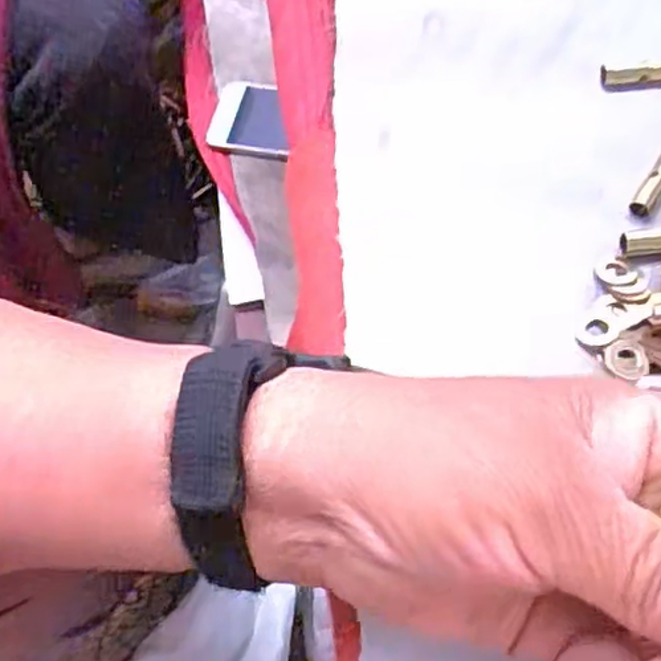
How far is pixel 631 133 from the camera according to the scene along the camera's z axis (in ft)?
1.13

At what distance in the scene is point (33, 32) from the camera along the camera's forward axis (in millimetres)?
723

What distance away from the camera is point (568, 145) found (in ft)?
1.11

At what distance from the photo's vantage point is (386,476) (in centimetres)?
18.2

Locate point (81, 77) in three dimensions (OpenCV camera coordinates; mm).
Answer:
(-222, -226, 745)

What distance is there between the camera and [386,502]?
0.592 feet

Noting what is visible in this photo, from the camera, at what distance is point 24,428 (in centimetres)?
23.6

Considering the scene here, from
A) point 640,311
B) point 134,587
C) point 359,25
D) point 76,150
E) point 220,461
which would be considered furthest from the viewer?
point 76,150

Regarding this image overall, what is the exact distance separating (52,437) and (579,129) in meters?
0.25

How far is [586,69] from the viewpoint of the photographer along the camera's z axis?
1.187 feet

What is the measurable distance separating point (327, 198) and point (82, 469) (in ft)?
0.53

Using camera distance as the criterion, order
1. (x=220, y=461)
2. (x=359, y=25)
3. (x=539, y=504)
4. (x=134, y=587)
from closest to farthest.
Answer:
1. (x=539, y=504)
2. (x=220, y=461)
3. (x=134, y=587)
4. (x=359, y=25)

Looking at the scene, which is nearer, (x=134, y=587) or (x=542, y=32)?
(x=134, y=587)

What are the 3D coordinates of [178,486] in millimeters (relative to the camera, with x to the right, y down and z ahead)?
(-40, 41, 210)

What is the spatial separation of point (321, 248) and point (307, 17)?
13.2 centimetres

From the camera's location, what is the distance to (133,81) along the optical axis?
75.5cm

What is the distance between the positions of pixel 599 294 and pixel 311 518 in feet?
0.54

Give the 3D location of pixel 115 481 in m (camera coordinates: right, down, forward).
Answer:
(-0.059, 0.042, 0.222)

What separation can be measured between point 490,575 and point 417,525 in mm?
20

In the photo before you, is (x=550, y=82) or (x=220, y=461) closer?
(x=220, y=461)

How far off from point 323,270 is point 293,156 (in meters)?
0.07

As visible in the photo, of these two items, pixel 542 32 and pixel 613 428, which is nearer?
pixel 613 428

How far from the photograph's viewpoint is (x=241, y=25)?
0.70 m
